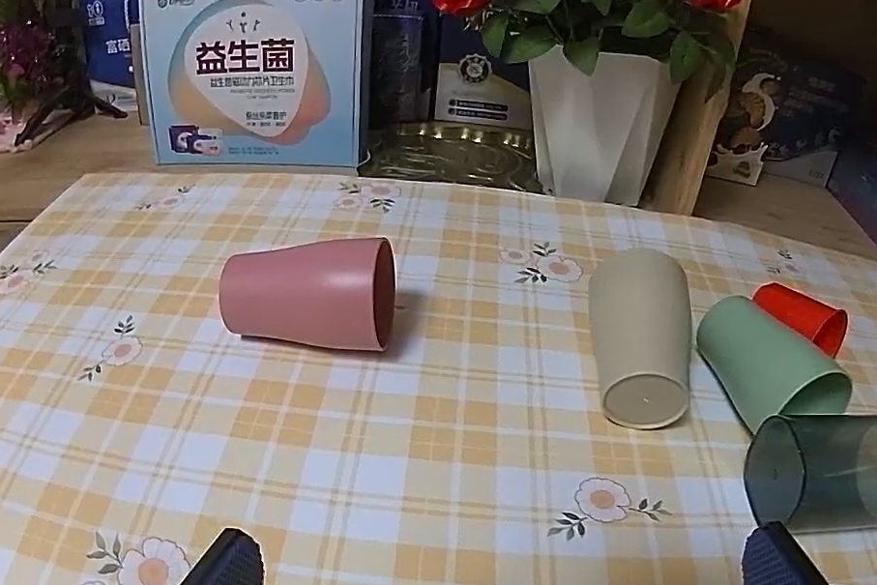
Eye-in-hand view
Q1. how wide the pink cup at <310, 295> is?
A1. roughly 6.4 cm

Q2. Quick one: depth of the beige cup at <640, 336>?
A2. roughly 34.6 cm

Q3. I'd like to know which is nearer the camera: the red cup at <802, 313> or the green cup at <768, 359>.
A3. the green cup

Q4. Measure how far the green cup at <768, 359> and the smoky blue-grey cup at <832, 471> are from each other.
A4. roughly 8.9 cm

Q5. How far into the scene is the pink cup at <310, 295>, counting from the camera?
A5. roughly 34.0 cm

